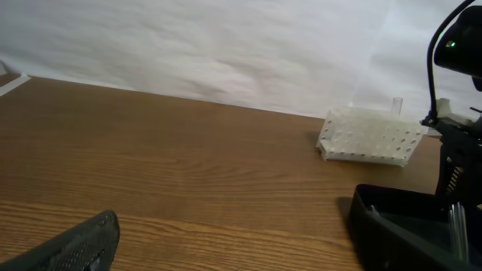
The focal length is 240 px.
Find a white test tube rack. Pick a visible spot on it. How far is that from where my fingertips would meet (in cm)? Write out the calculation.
Where the fingertips would meet: at (236, 226), depth ≈ 9.6 cm
White test tube rack: at (369, 135), depth ≈ 45.8 cm
Forward = object depth − fingertip depth = 45.8 − 9.6 = 36.2 cm
Right of the fingertips ≈ 25.2 cm
Down from the fingertips ≈ -3.6 cm
Total distance = √(forward² + right² + down²) = √(36.2² + 25.2² + (-3.6)²) = 44.3 cm
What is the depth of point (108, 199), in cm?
32.0
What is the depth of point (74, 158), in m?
0.378
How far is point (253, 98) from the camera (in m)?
0.633
